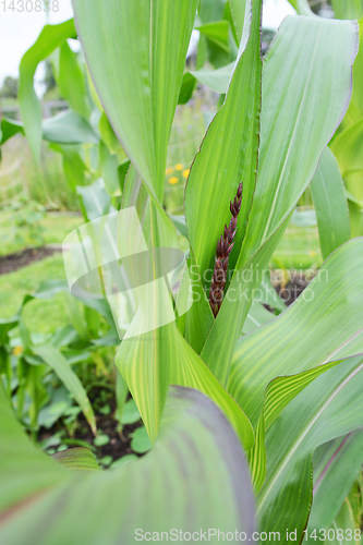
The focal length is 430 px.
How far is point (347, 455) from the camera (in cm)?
49.0
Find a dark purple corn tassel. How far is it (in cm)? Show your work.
Pixel: (224, 255)
Edge pixels: (213, 313), (241, 182)
Apparent size = √((241 - 213)² + (313 - 182)²) = 134 px
True size ≈ 11.7 cm
Depth = focal length × true size / apparent size = 430 × 11.7 / 134 = 37.5 cm
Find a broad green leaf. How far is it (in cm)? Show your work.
Pixel: (283, 157)
Edge pixels: (215, 373), (326, 20)
Apparent size = √((326 - 215)² + (373 - 20)²) = 370 px
True size ≈ 34.0 cm
Depth = focal length × true size / apparent size = 430 × 34.0 / 370 = 39.5 cm
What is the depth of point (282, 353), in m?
0.400
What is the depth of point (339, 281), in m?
0.401
